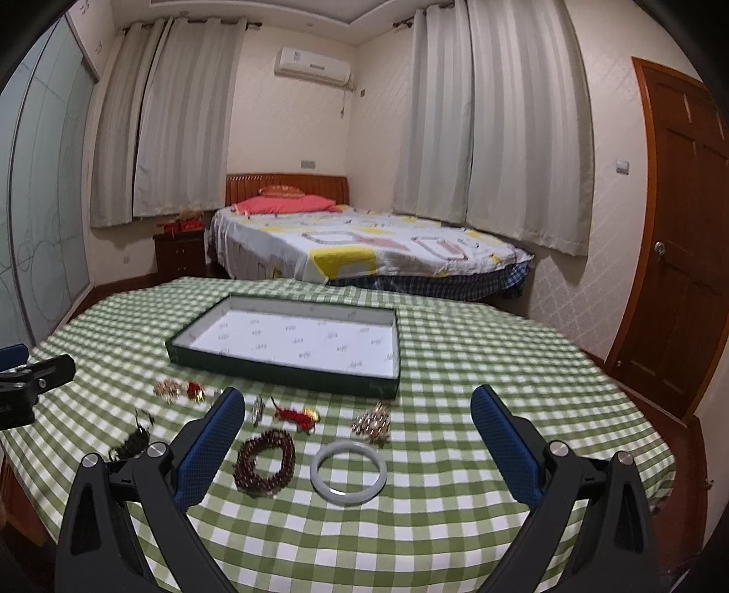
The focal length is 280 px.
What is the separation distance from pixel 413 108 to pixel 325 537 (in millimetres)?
2589

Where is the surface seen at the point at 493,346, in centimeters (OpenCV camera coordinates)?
(25.1, 6.0, 46.2)

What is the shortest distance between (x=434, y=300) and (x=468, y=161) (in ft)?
5.037

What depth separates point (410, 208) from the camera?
2.201 meters

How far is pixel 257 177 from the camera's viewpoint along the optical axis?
2387 millimetres

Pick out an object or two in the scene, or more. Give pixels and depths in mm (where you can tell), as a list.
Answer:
- dark green tray (283,375): 326 mm
- bed (365,247): 864 mm
- pale jade bangle (349,472)
- nightstand (178,253): 1943 mm
- wooden door (675,274)
- red tassel charm (296,416): 281 mm

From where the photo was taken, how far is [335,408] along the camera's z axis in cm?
31.0

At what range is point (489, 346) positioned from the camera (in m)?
0.461

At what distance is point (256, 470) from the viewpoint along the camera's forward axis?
0.714 feet

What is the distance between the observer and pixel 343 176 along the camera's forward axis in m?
2.959

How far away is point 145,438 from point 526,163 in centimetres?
192.3

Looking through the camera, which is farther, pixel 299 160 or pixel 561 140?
pixel 299 160

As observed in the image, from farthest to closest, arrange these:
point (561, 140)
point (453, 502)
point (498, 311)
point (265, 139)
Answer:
point (265, 139)
point (561, 140)
point (498, 311)
point (453, 502)

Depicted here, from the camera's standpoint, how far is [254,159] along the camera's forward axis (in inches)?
92.63

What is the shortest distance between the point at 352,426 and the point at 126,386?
1.035ft

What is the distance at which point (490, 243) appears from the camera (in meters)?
1.449

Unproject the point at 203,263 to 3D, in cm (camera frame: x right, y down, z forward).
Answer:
(-129.7, -42.6, 211.8)

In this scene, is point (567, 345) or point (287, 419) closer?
point (287, 419)
